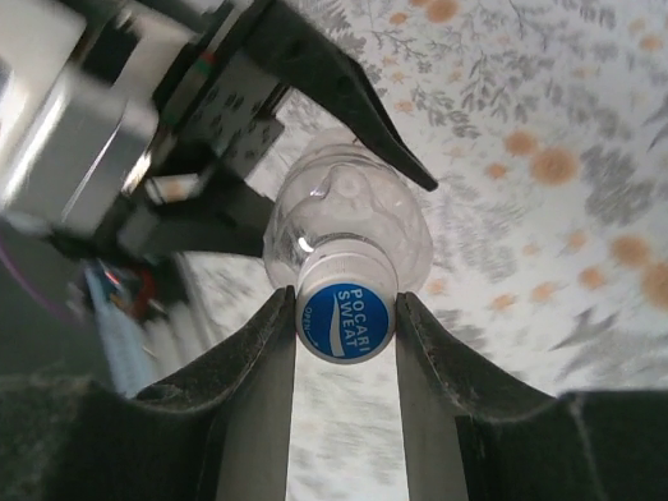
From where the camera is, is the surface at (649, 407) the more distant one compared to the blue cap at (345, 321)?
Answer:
No.
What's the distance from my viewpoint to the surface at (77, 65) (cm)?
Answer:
12.1 centimeters.
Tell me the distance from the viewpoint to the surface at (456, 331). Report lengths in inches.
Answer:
17.8 inches.
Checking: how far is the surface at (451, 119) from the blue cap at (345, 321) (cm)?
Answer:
46.9 centimeters.
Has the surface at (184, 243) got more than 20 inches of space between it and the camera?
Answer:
No.
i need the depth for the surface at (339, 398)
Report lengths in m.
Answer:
0.093 meters.
